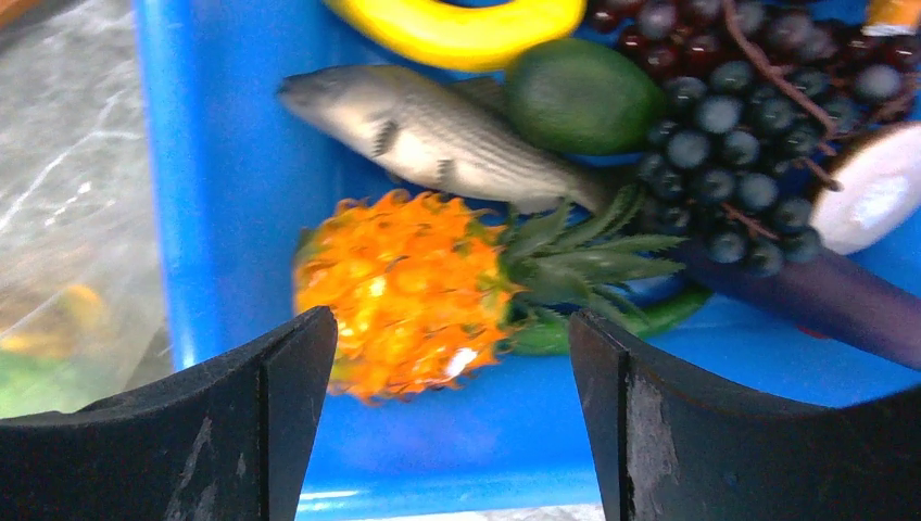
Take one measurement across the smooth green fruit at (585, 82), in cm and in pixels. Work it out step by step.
True size ≈ 5.6 cm
Opposite edges: (585, 40), (585, 154)
Size in pixels = 154 − 40 = 114 px
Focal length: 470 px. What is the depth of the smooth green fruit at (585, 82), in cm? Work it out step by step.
Distance = focal length × true size / size in pixels = 470 × 5.6 / 114 = 23.1 cm
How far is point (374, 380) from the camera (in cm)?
20.7
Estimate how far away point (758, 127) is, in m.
0.218
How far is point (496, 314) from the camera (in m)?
0.213
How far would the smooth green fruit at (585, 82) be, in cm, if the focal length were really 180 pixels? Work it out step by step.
Distance = focal length × true size / size in pixels = 180 × 5.6 / 114 = 8.8 cm
